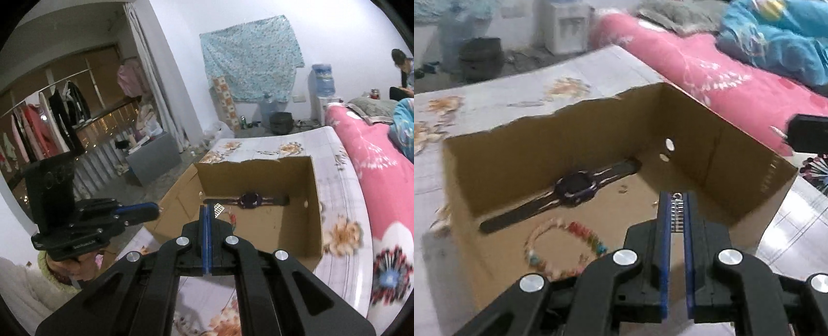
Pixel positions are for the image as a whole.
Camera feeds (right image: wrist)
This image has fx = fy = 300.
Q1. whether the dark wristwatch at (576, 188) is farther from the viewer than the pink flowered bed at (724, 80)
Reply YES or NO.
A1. NO.

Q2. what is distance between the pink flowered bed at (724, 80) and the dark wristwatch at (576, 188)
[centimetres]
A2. Approximately 40.3 cm.

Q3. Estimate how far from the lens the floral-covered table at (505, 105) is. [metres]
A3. About 0.544 m.

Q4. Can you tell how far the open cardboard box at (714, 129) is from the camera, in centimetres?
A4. 33.7 cm or so.

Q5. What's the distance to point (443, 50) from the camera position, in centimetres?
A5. Maybe 164.4 cm.

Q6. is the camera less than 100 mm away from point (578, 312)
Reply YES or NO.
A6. YES.

